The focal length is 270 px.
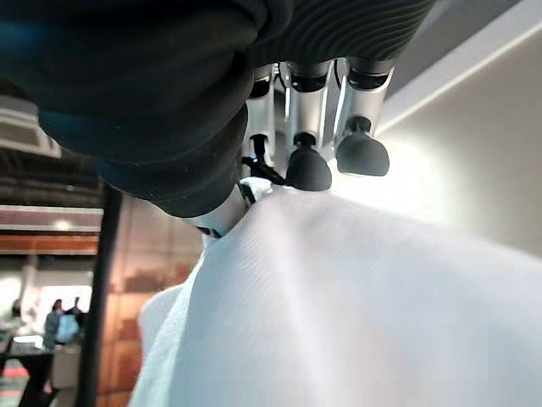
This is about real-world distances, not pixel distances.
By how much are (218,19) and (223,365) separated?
81 millimetres

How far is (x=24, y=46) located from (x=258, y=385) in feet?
0.29

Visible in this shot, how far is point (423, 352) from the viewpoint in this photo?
0.270 feet

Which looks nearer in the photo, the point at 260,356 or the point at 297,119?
the point at 260,356

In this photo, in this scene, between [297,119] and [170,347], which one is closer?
[170,347]

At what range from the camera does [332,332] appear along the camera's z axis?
0.274 feet

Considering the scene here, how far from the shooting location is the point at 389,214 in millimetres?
111

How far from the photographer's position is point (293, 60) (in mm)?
89

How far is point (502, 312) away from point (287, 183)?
3.58 inches

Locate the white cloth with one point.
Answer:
(338, 297)

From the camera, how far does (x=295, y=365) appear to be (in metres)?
0.07

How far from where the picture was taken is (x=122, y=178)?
0.07 m

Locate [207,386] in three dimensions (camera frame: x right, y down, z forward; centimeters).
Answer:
(-1.4, 4.6, 7.3)

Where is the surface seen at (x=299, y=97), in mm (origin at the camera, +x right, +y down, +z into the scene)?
(20, -58, 129)

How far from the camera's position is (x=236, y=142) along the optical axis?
0.09 metres

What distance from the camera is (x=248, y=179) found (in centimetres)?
11.9

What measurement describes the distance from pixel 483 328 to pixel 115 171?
4.72 inches
